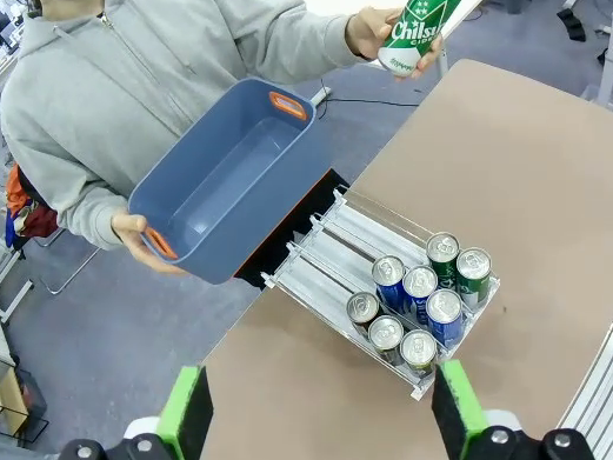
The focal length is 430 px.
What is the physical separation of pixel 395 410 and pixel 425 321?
162mm

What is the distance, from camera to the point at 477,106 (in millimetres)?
913

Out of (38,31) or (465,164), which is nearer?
(38,31)

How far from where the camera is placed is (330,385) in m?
0.702

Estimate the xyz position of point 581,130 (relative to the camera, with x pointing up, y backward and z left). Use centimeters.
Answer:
(22.8, -78.8, -61.2)

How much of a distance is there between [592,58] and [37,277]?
3.872m

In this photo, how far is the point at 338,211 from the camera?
87.8 centimetres

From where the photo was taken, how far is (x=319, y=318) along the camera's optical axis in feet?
2.541

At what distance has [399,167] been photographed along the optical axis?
2.928 feet

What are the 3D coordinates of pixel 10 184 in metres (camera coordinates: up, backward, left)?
(0.266, -1.958, 1.663)

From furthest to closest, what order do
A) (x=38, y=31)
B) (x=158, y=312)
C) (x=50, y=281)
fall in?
(x=50, y=281) > (x=158, y=312) > (x=38, y=31)

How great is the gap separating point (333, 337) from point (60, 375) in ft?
6.575

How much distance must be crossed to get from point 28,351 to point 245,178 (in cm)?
233.1

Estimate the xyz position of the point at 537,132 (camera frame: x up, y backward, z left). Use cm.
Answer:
(21.9, -82.4, -50.7)

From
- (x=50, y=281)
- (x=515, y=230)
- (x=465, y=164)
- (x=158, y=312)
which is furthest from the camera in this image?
(x=50, y=281)

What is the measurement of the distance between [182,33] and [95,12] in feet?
0.550

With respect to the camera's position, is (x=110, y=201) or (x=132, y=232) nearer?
(x=132, y=232)

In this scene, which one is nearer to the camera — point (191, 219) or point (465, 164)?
point (191, 219)

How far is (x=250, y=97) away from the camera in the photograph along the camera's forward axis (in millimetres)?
742

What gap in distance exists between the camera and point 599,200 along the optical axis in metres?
0.698

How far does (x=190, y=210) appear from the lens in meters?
0.755

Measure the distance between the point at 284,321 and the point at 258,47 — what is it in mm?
549

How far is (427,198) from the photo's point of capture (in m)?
0.831
